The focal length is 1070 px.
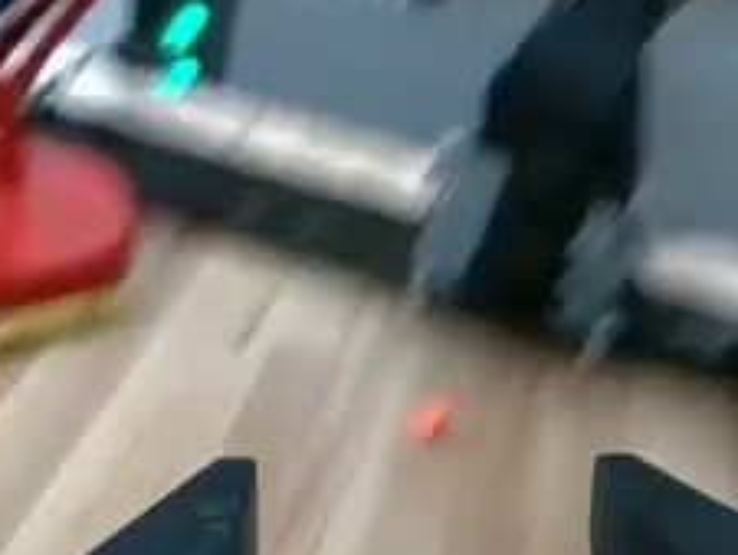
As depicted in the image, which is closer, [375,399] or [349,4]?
[375,399]

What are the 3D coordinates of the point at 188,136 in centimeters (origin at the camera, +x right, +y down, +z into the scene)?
(-12.3, -9.5, 72.5)

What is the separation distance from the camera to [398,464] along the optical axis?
51.5cm

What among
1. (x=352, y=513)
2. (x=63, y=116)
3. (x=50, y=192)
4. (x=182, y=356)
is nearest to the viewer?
(x=352, y=513)

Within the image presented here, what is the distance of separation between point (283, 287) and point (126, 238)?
95 millimetres

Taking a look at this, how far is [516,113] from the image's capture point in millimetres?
584

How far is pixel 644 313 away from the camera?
0.64 m

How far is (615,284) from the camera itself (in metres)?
0.64

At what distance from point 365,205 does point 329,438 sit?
21.9 cm

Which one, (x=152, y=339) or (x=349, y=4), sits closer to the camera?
(x=152, y=339)

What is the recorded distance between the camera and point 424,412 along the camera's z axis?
551 mm

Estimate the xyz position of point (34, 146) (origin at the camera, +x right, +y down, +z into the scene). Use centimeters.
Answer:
(-20.2, -7.9, 63.8)

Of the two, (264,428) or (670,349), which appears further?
(670,349)

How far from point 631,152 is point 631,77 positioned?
41 millimetres

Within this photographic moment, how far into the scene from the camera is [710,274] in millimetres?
719

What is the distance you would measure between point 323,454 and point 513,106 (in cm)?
21.7

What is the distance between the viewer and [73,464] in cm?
46.8

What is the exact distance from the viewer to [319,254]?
653 mm

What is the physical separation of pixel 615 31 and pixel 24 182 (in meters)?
0.34

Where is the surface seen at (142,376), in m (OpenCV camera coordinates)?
(-0.114, 0.049, 0.528)

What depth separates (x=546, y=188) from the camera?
1.995ft

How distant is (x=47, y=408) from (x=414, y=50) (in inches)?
45.32

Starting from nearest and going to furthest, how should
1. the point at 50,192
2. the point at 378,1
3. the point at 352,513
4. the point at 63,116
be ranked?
the point at 352,513
the point at 50,192
the point at 63,116
the point at 378,1
